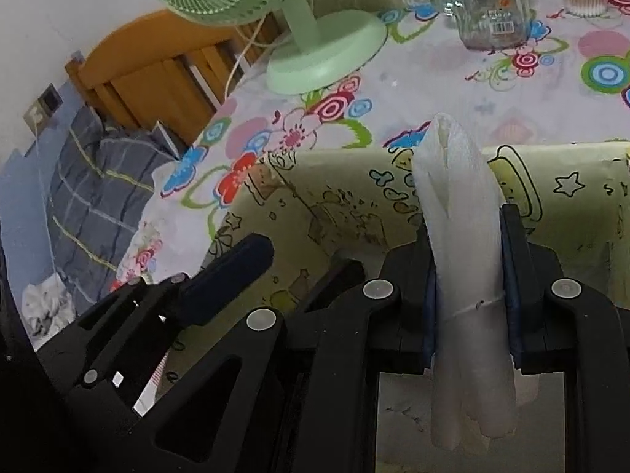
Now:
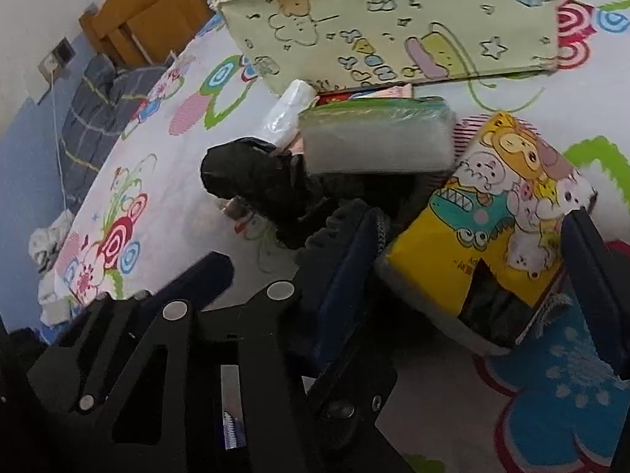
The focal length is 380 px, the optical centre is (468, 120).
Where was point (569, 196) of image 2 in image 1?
out of view
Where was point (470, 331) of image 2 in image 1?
moved
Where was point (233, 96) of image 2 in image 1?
hidden
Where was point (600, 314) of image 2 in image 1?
on the gripper
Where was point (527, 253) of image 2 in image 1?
out of view
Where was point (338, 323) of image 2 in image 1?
on the gripper
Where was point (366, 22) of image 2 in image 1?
out of view
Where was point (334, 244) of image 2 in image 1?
on the gripper
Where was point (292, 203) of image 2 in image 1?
out of view
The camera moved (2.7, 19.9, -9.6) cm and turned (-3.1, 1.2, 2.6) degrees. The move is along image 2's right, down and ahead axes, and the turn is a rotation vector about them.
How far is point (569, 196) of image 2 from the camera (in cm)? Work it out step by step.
Same point in image 1: out of view, so can't triangulate
Depth ≈ 12.5 cm
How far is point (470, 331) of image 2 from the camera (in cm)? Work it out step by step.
Same point in image 1: it moved, so can't triangulate
Depth ≈ 9.4 cm
